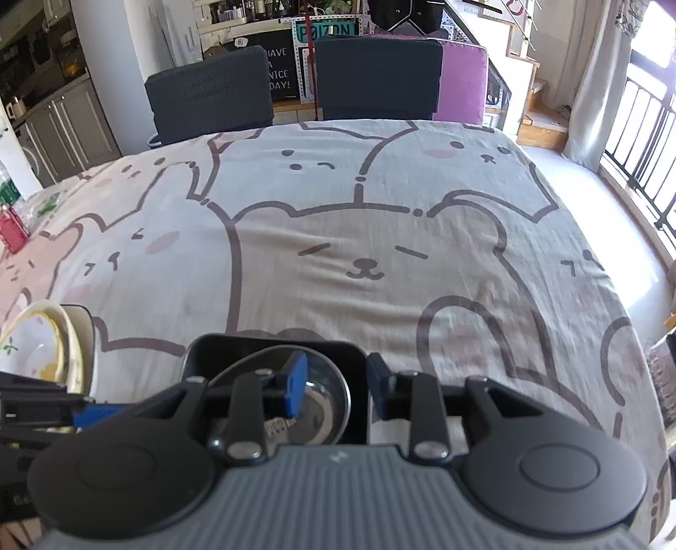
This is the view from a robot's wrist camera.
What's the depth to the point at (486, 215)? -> It's roughly 35.2 cm from the lens.
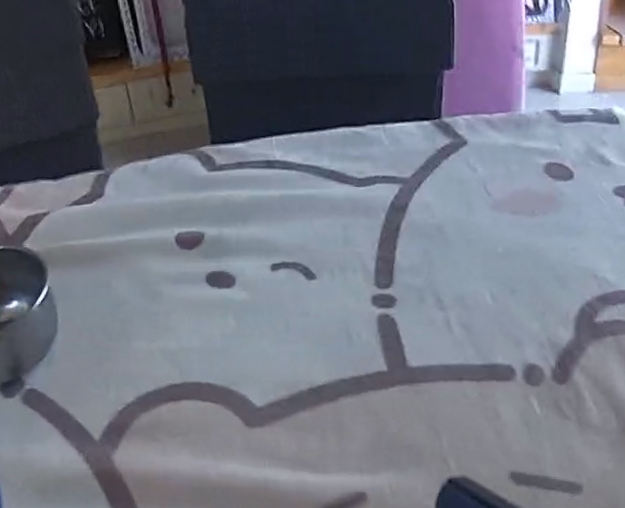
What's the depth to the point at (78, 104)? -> It's roughly 86.9 cm from the lens.
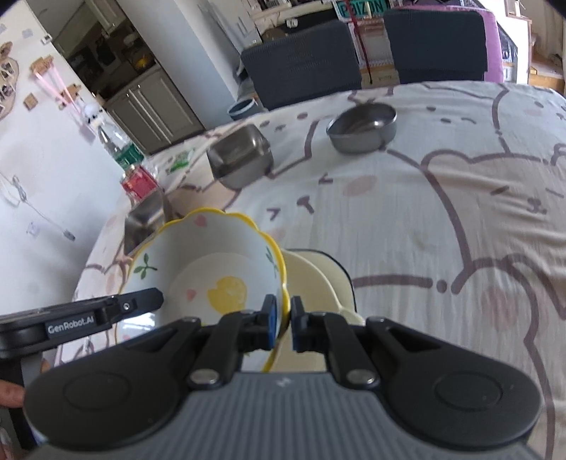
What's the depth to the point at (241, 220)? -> It's roughly 16.9 cm from the lens.
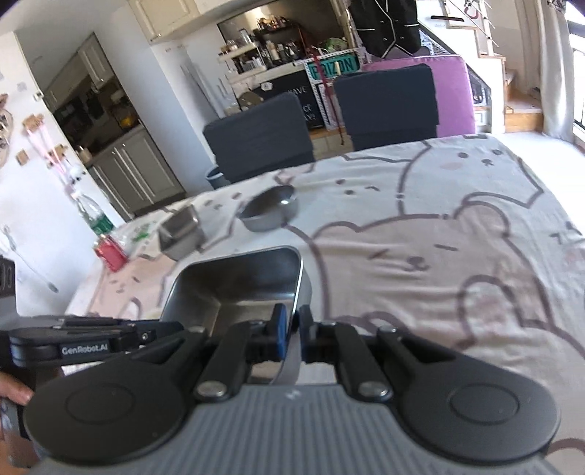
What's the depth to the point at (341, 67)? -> It's roughly 160.6 cm from the lens.
